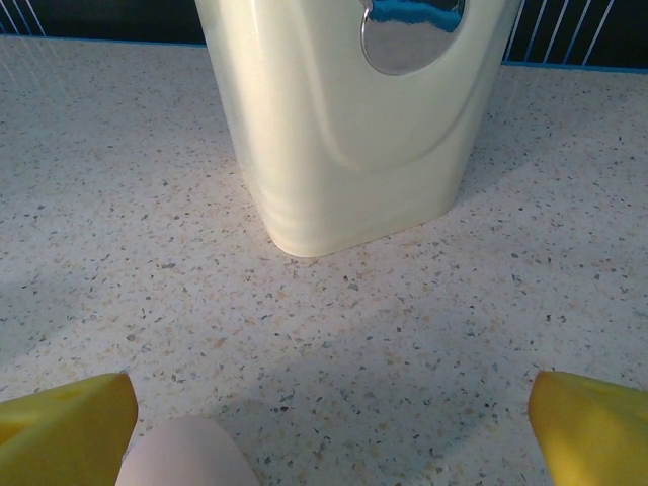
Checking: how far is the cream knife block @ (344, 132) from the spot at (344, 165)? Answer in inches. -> ~0.7 in
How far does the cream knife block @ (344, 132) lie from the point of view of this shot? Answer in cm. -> ~16.1 cm
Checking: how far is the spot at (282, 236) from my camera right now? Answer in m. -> ~0.213 m
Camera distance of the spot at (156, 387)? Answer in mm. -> ~171 mm
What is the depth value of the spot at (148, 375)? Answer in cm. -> ~17.5 cm
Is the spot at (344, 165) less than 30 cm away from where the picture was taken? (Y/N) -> Y
